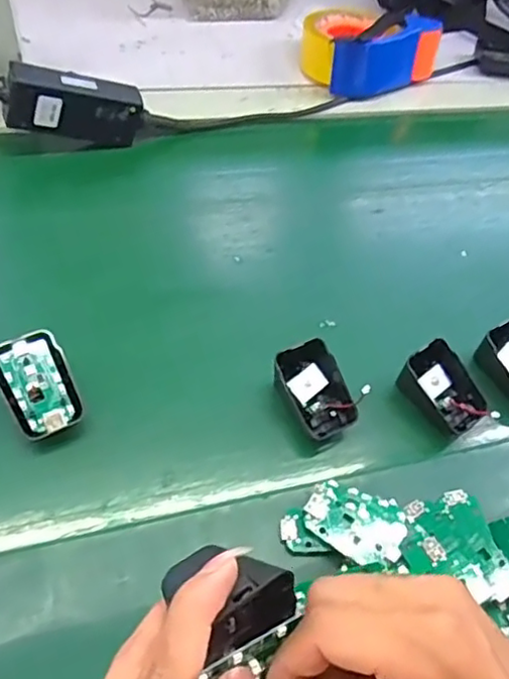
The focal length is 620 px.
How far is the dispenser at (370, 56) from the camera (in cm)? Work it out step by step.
Edges: (300, 52), (436, 59)
True size ~ 15.7 cm
Size in the image = sqrt((436 - 300)**2 + (59 - 52)**2) = 136 px
Depth = focal length * true size / size in the image = 620 * 15.7 / 136 = 71.6 cm
